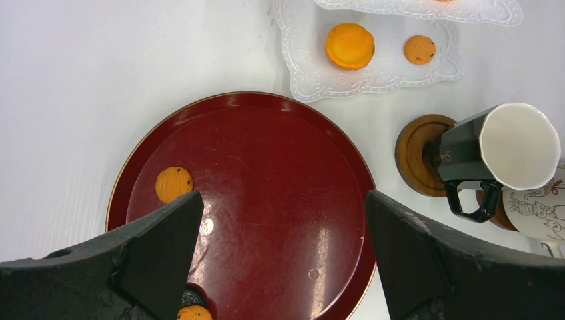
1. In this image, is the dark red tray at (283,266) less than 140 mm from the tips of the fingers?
no
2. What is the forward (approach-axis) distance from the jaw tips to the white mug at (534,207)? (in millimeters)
~80 mm
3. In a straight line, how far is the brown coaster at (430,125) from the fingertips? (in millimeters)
~306 mm
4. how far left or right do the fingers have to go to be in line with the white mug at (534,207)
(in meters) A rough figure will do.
0.28 m to the right
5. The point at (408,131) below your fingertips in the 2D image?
no
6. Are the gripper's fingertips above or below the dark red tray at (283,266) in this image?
above
